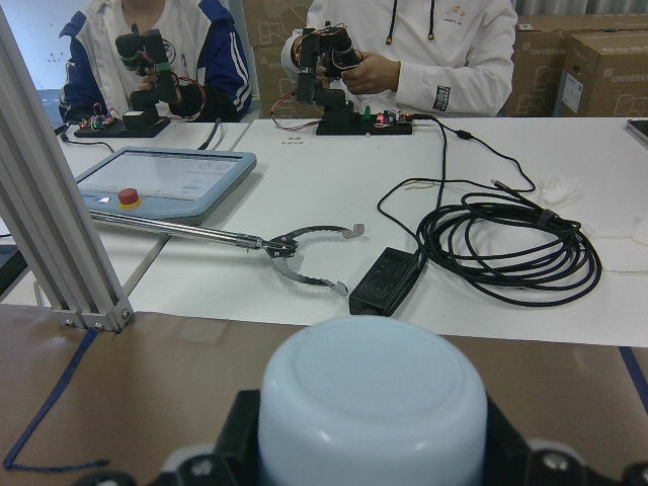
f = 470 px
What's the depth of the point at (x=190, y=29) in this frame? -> It's roughly 1316 mm from the lens.
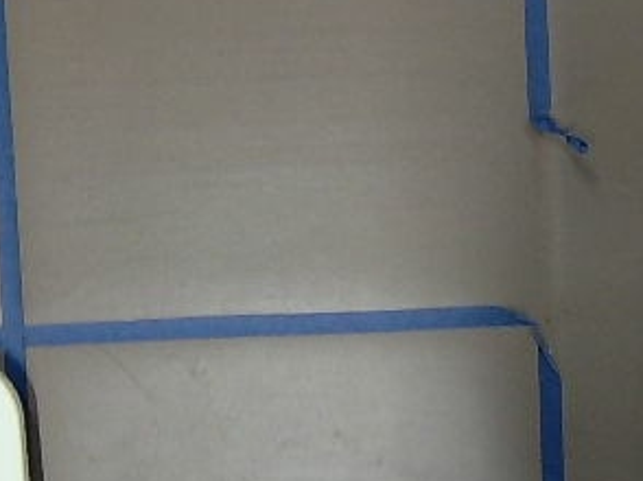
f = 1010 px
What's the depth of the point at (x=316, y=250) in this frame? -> It's roughly 457 mm from the lens.
